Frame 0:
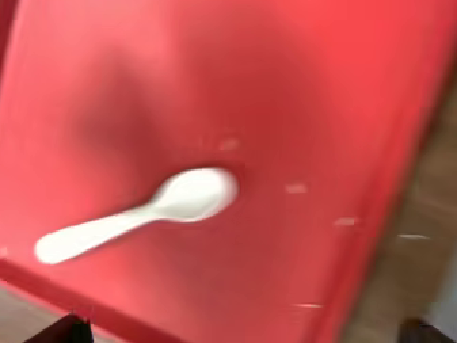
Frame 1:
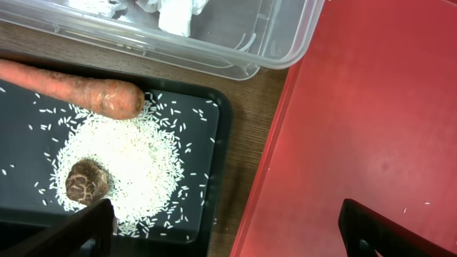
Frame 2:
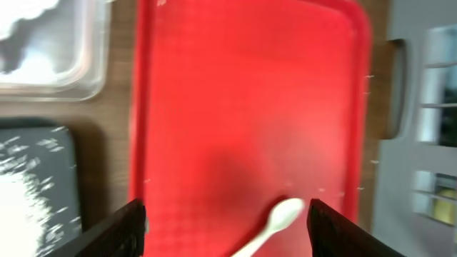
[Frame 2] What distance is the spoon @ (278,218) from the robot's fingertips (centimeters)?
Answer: Estimated at 22.1 cm.
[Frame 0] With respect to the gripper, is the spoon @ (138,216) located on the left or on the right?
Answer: left
